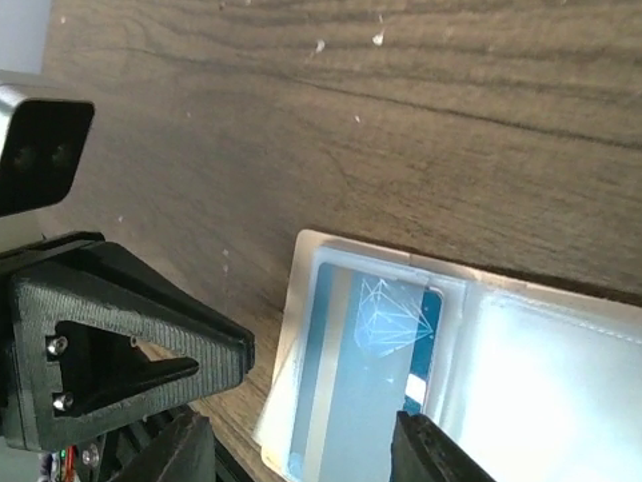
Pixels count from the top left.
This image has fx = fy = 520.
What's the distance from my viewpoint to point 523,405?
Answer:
5.5 in.
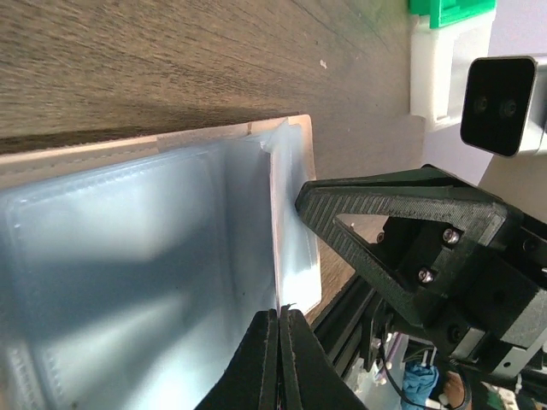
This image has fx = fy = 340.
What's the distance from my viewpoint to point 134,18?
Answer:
3.2 in.
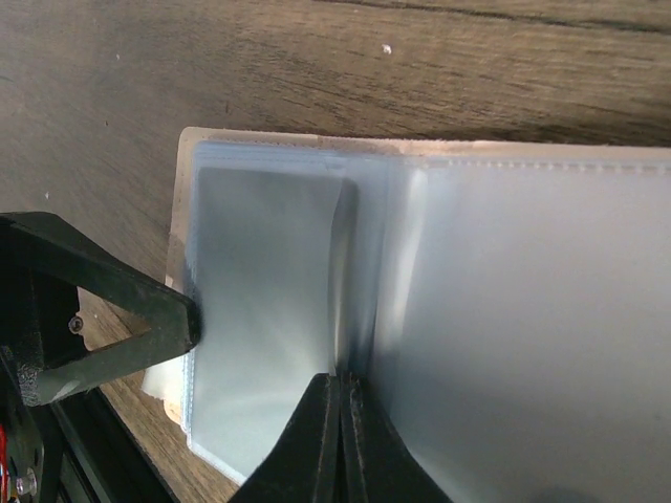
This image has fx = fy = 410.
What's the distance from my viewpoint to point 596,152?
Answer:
2.6 in.
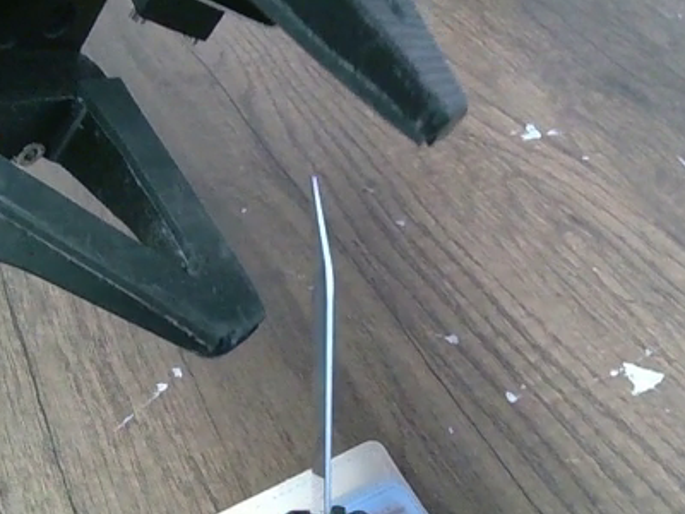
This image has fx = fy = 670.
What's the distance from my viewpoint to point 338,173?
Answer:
13.2 in.
